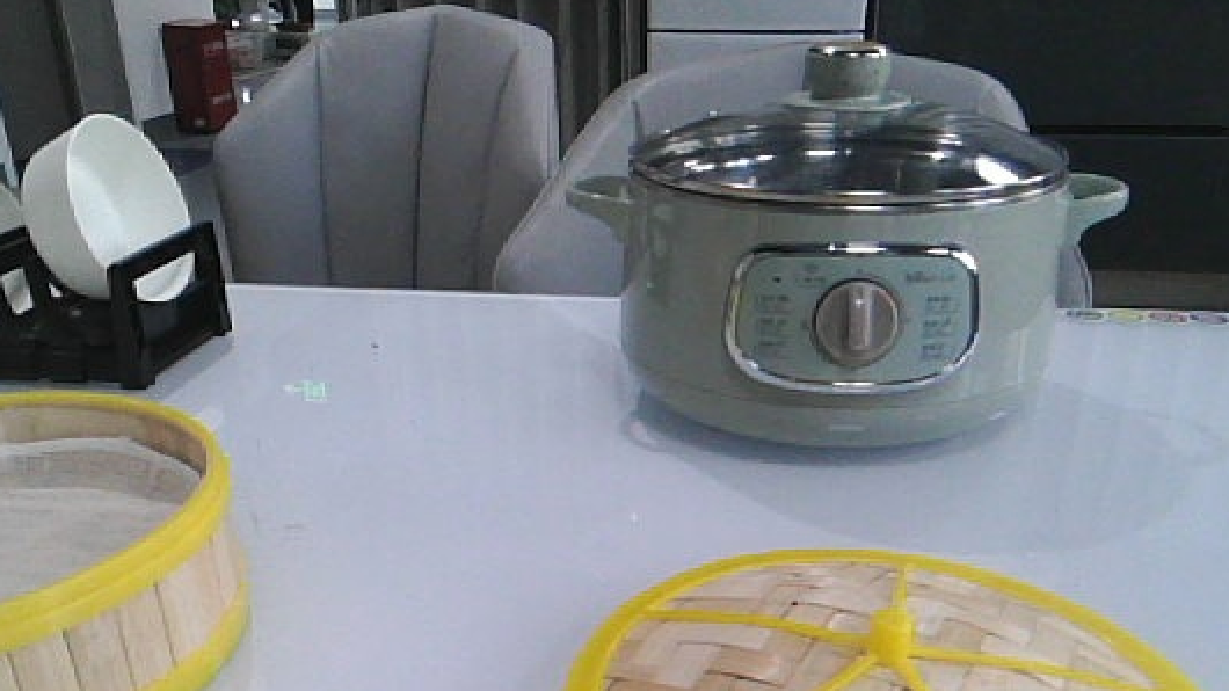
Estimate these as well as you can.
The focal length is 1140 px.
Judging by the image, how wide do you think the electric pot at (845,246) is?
About 0.256 meters, judging by the image.
